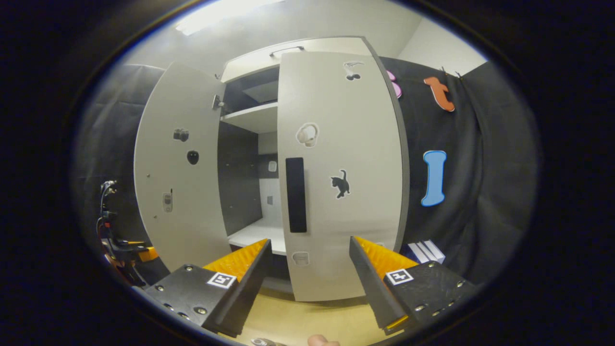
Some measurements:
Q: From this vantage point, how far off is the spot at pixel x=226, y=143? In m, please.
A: 0.458 m
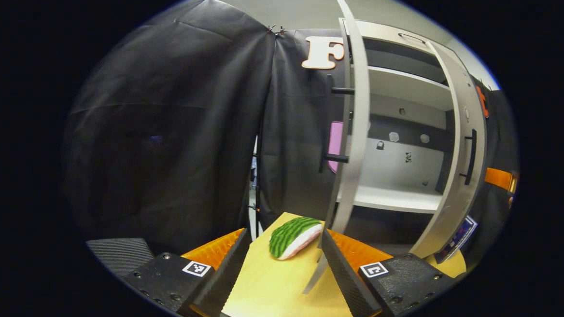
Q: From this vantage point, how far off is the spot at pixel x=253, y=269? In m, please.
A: 0.393 m
